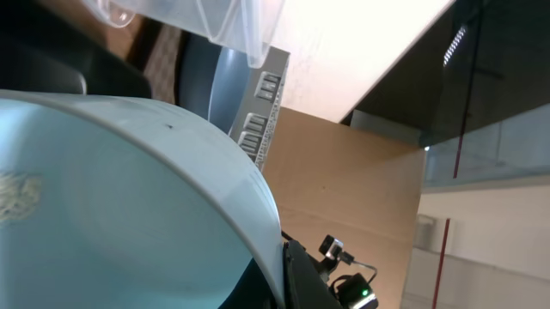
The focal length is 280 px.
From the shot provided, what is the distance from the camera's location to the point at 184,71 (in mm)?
295

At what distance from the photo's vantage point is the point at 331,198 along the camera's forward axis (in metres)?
1.12

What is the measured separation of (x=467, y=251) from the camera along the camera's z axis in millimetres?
2071

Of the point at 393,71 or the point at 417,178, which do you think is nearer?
the point at 393,71

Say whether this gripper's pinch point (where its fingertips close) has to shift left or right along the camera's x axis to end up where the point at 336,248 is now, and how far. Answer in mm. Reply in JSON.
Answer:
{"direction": "right", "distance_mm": 119}

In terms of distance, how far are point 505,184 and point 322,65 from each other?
1212 millimetres

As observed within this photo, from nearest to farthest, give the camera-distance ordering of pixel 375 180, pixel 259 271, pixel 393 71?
pixel 259 271 → pixel 393 71 → pixel 375 180

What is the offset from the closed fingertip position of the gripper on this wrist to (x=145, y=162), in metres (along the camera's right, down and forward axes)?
(-0.059, -0.030, 0.032)

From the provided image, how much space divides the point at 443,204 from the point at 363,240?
1035 millimetres

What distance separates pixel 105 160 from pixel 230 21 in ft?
0.30

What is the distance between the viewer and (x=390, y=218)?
111.6cm

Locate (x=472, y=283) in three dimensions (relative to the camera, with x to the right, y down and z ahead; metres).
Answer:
(1.423, 0.940, 2.016)

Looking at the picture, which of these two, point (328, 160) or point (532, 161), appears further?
point (532, 161)

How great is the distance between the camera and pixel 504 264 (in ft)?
6.29

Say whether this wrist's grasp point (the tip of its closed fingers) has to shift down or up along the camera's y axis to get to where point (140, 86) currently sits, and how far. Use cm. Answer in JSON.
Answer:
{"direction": "up", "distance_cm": 7.8}

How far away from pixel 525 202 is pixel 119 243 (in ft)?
6.12

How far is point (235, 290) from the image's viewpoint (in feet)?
0.20

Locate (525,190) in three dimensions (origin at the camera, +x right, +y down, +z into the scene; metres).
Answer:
(1.204, 0.174, 1.340)

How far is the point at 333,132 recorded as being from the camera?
1.16m

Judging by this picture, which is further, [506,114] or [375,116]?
[506,114]

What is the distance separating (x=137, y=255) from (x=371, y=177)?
3.604 ft

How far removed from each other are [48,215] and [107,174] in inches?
1.13

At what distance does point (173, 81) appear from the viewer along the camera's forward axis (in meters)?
0.31

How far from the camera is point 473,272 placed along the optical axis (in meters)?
2.02

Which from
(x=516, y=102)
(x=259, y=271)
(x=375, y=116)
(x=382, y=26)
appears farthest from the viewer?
(x=516, y=102)

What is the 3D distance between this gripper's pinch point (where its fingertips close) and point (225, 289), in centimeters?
5.6

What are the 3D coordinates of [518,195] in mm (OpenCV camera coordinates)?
(1215, 202, 1391)
